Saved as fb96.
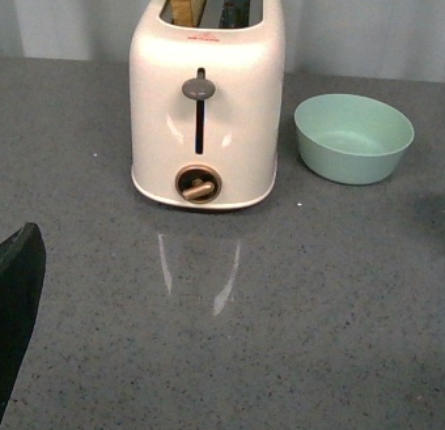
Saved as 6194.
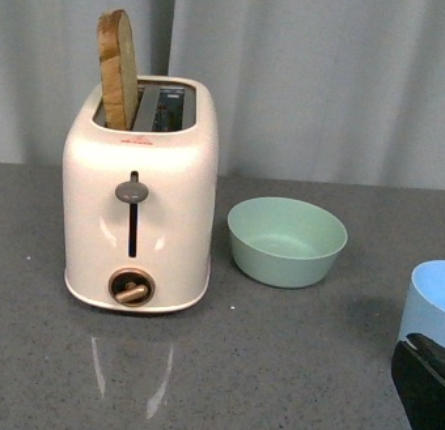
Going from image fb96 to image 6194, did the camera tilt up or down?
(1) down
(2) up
2
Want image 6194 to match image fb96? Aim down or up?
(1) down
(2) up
1
